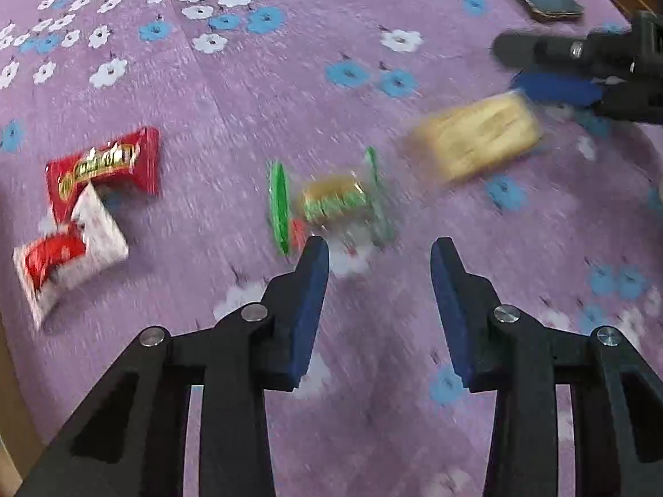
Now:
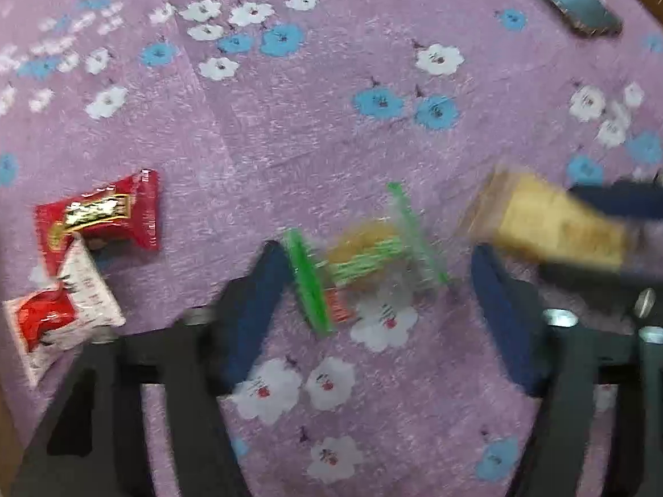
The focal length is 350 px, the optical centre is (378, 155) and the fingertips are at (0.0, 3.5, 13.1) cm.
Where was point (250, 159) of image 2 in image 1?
[237, 118]
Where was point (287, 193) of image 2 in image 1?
[269, 145]
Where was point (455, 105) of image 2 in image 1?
[414, 77]
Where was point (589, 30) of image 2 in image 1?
[547, 16]
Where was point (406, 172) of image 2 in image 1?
[368, 129]
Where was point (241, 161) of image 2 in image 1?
[229, 120]
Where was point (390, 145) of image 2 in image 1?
[356, 108]
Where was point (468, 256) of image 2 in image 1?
[421, 200]
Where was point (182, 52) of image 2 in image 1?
[178, 29]
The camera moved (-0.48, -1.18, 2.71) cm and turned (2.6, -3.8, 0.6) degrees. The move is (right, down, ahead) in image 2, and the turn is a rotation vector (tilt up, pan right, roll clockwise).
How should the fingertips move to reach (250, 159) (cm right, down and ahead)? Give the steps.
Match in image 1: (237, 118)
Lens distortion: too large to triangulate
Depth ≈ 14.0 cm
Right of the camera ≈ -5.4 cm
Down from the camera ≈ 0.2 cm
Offset = (right, down, depth) − fingertips = (-5.4, 0.2, 14.0) − (0.0, 3.5, 13.1) = (-5.4, -3.3, 0.9) cm
Between the fingers? no
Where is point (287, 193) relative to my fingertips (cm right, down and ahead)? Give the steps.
Match in image 1: (269, 145)
Lens distortion: too large to triangulate
Depth ≈ 13.4 cm
Right of the camera = (x − centre x) × depth / focal length = (287 − 378) × 13.4 / 350 = -3.5 cm
Down from the camera = (y − centre y) × depth / focal length = (193 − 155) × 13.4 / 350 = 1.5 cm
Offset = (right, down, depth) − fingertips = (-3.5, 1.5, 13.4) − (0.0, 3.5, 13.1) = (-3.5, -2.0, 0.3) cm
Between the fingers? maybe
